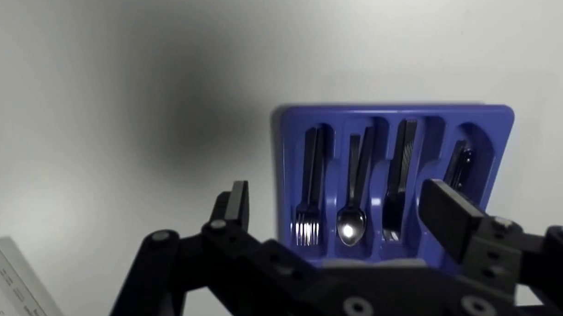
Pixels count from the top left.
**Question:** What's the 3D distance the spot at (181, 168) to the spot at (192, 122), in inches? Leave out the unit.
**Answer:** 3.2

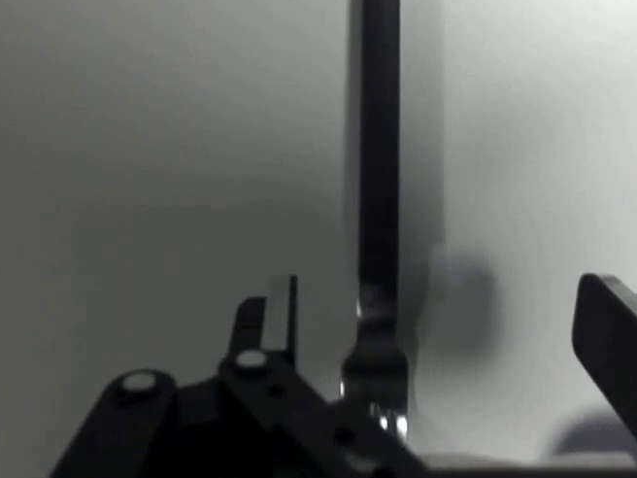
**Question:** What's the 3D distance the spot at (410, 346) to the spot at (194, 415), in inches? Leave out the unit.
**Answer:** 4.2

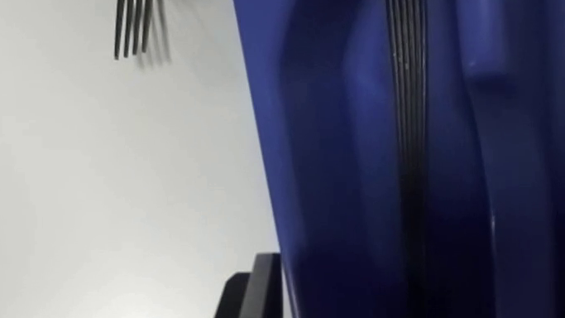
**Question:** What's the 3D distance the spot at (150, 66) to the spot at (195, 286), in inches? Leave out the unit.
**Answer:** 4.1

